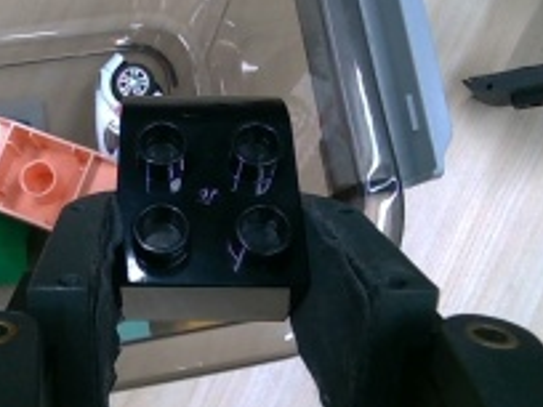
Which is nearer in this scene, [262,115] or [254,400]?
[262,115]

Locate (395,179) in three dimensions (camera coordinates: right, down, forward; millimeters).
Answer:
(28, -6, 145)

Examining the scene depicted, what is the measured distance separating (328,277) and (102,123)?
0.156m

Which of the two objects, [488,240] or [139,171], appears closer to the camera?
[139,171]

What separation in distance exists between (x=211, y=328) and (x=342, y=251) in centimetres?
5.3

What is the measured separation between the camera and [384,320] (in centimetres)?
7.8

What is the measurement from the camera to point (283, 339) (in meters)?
0.130

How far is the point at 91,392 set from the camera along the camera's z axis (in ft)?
0.241

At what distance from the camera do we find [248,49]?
21.2cm

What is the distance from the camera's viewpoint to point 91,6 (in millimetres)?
267

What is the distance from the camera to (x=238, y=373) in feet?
0.839

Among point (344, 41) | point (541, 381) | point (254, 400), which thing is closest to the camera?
point (541, 381)

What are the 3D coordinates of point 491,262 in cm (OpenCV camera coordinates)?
(9.8, 2.7, 28.9)

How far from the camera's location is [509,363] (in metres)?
0.071

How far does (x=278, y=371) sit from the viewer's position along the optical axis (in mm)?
260

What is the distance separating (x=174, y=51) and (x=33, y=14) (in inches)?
2.75

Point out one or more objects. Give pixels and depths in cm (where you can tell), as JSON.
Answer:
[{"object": "black four-stud brick", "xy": [206, 206], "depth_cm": 10.4}, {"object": "peach brick", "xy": [38, 171], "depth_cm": 19.4}, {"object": "small toy car", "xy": [126, 94]}]

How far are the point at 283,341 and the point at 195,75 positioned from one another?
0.173 m
